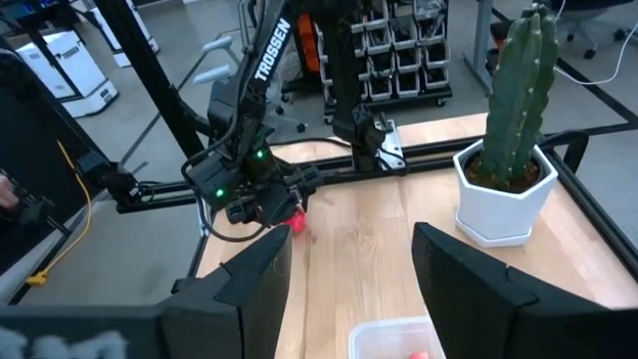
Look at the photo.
- Could you tell me how far apart the surface at [311, 83] and the surface at [60, 37] really are (feet)?
- My estimate is 8.4 feet.
- Which is more close to camera, the surface at [572, 38] or the surface at [52, 35]?
- I'd say the surface at [572, 38].
- Estimate how far from the lens the surface at [447, 320] is. [feet]
- Close to 0.3 feet.
- dist the surface at [71, 95] to the surface at [572, 38] (feet)?
- Roughly 15.7 feet in a straight line.
- How far off is the surface at [71, 95] from whoever took this picture (feet)?
- I'd estimate 11.4 feet.
- For this image, determine the depth of the surface at [417, 307]. [feet]
- I'd estimate 1.7 feet.
- Depth estimate for the surface at [311, 83], please. [feet]
- That's 9.5 feet.
